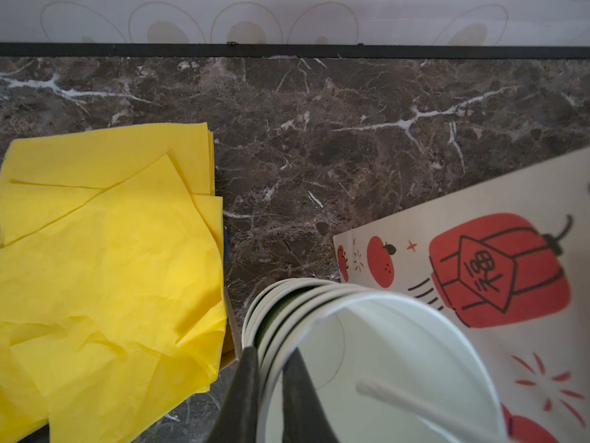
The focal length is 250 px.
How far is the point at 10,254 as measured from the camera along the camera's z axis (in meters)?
0.20

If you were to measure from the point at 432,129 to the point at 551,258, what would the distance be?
1.013 ft

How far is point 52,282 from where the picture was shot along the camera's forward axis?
0.679 feet

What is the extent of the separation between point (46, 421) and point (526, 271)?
0.36 meters

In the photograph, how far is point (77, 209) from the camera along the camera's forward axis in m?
0.21

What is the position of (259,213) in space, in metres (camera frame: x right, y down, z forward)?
(-0.046, -0.010, 0.306)

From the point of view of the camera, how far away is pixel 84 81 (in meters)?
0.29

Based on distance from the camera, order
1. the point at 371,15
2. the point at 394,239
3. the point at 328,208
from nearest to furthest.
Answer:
the point at 394,239
the point at 328,208
the point at 371,15

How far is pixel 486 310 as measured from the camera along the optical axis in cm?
12.6

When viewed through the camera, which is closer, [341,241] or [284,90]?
[341,241]

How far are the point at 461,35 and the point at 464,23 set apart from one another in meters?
0.02

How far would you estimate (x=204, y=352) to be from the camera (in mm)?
218

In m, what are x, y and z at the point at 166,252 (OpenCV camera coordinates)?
(-0.124, 0.028, 0.227)

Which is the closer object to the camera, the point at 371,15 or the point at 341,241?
the point at 341,241

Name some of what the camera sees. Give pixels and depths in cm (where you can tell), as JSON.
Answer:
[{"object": "top cup", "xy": [396, 345]}, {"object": "yellow napkins", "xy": [101, 268], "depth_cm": 21.5}]

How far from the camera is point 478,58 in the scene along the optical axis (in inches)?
15.55

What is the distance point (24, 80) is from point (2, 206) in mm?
193

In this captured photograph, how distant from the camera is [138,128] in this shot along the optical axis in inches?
8.93
